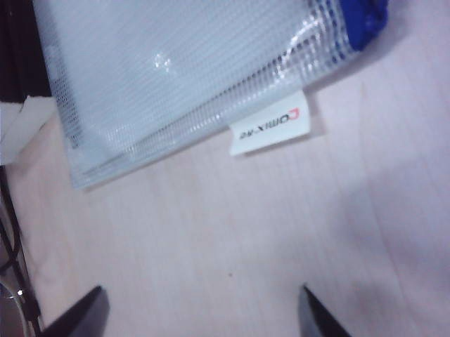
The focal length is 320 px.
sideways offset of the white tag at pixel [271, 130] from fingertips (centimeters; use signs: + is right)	2.5
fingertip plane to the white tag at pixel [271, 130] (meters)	0.056
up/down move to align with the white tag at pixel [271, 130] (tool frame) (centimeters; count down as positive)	-3.0
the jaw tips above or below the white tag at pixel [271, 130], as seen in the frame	below
